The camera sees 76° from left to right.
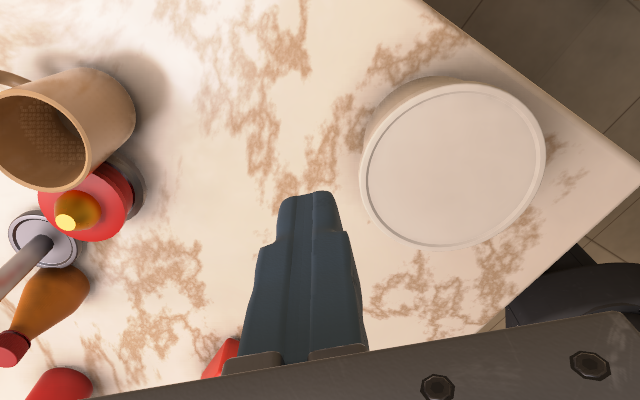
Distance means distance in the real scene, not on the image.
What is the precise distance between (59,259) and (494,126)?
0.436 meters

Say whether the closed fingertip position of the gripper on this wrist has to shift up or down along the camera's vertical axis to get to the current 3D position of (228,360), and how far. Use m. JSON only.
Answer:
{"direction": "down", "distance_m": 0.027}

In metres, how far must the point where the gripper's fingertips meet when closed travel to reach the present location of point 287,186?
0.247

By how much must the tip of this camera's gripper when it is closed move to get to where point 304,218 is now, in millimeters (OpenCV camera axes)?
(-2, 0, -20)

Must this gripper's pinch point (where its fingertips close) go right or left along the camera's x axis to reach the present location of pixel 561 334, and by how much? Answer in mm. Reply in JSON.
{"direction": "right", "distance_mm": 39}

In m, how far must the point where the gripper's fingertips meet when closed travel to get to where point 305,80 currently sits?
0.224

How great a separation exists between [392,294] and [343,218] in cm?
11.7

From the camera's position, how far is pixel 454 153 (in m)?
0.303

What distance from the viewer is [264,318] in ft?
0.317

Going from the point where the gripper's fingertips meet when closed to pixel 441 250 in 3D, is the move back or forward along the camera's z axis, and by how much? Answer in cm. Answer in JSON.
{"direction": "forward", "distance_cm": 18.9}

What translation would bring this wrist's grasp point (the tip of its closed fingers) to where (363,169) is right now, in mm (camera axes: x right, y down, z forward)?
(36, -29, 153)

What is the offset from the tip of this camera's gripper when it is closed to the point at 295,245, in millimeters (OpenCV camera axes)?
(-4, 8, -33)

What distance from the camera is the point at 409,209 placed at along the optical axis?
0.326 metres

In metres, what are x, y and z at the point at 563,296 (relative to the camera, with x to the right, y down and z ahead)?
(0.350, 0.139, 0.587)

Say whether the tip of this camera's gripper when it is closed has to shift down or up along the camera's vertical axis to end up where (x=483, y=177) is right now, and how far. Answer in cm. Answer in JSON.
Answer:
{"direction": "up", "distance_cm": 2.3}

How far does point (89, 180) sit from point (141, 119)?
2.71 inches

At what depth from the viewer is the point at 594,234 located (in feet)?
4.962

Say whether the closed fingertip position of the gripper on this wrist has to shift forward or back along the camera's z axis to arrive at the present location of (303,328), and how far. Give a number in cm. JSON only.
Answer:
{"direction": "back", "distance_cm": 6.2}

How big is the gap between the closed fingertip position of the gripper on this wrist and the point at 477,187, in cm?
20.6

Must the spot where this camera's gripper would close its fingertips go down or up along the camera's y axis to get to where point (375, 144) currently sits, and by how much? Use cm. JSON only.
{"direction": "up", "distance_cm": 4.6}
